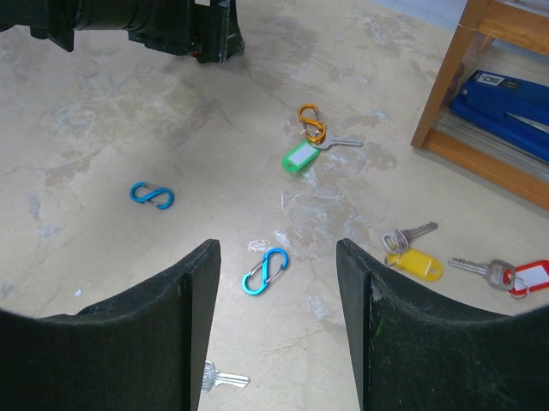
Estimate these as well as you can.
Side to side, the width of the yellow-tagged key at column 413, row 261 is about 21 mm.
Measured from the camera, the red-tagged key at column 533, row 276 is 283 mm away.
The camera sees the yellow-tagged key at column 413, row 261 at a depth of 301 mm.
